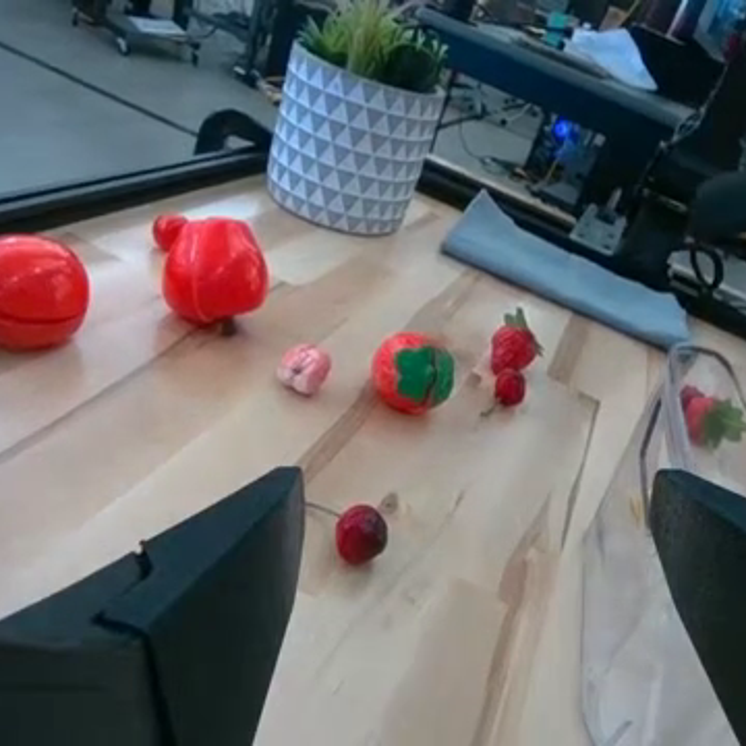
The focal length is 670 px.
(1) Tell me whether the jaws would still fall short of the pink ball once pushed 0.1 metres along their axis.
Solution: Yes
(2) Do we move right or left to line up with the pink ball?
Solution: left
